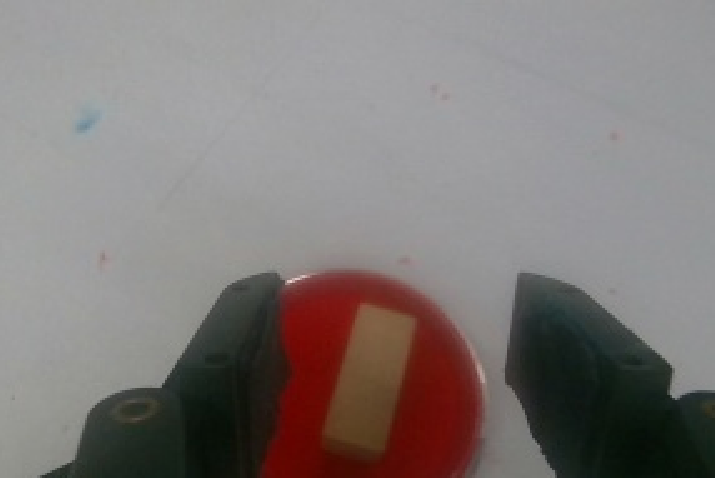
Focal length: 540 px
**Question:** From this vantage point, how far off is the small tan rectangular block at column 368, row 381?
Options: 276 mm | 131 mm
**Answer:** 131 mm

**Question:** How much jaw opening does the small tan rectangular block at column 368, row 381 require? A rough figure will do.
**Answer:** 14 mm.

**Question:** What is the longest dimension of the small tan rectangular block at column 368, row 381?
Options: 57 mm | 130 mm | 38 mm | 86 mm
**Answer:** 38 mm

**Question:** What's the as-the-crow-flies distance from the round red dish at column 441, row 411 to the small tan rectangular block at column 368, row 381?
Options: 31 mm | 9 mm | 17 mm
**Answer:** 31 mm

